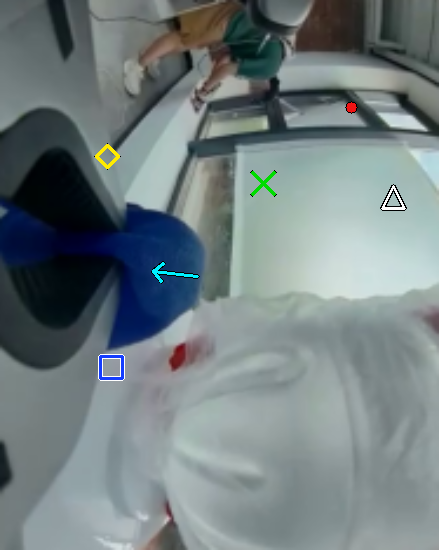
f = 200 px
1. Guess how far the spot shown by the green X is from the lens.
Approximately 111.0 cm
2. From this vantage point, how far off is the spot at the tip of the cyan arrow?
Approximately 10.0 cm
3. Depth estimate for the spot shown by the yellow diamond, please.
Approximately 7.3 cm
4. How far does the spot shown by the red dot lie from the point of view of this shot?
Approximately 134.3 cm
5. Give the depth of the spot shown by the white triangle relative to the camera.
Approximately 85.4 cm
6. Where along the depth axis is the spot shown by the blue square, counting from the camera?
Approximately 13.3 cm
